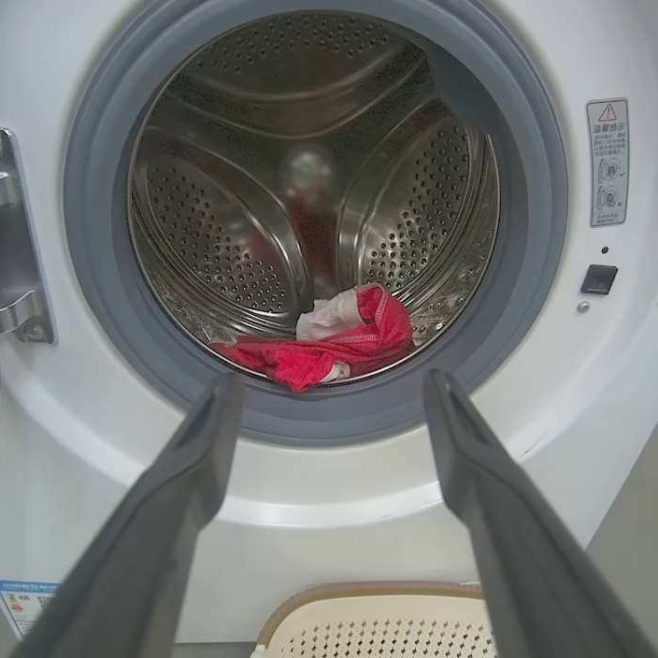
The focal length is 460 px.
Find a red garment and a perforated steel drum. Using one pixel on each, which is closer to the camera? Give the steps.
Red garment: at (295, 362), depth ~ 44.5 cm
Perforated steel drum: at (312, 192), depth ~ 66.3 cm
Compare the depths: 44.5 < 66.3
Answer: red garment
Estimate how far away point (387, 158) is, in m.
0.622
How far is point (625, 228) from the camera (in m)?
0.333
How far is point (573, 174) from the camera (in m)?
0.313
